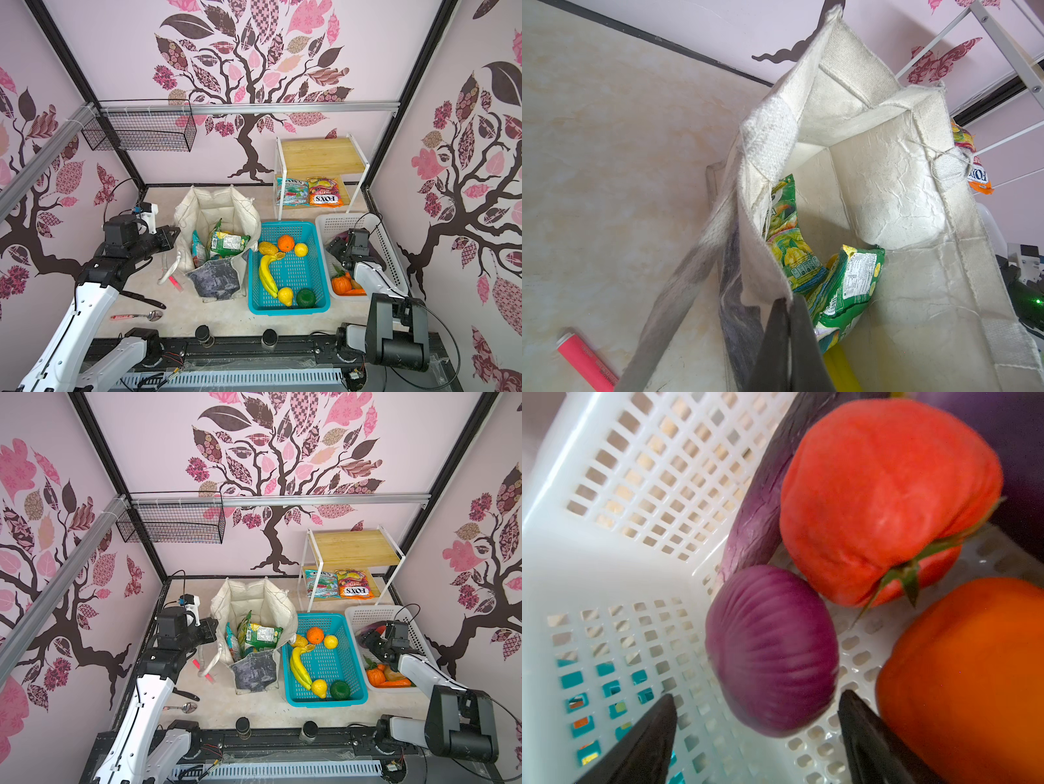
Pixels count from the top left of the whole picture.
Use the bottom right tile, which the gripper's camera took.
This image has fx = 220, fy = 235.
Q: Would the red tomato at (886, 500) go between two walls 200 millimeters apart? Write 1 for yes and 0 for no.
A: 1
Q: Depth reading at the purple eggplant at (758, 511)? (in mm) Digits only.
A: 124
